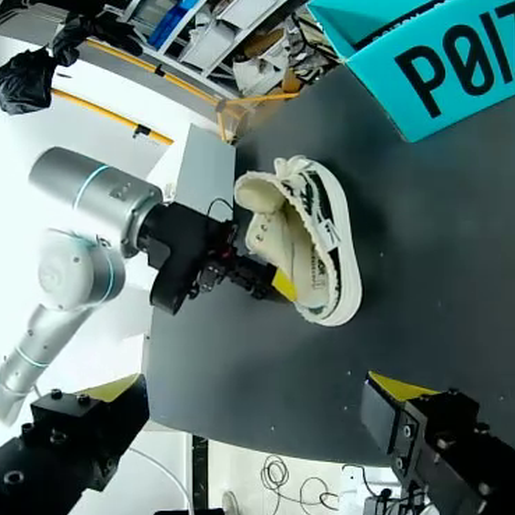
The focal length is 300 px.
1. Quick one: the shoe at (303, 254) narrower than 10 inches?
yes
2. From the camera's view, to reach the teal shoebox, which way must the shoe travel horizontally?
right
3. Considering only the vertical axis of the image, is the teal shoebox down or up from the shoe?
up
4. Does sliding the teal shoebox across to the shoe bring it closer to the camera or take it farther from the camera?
farther
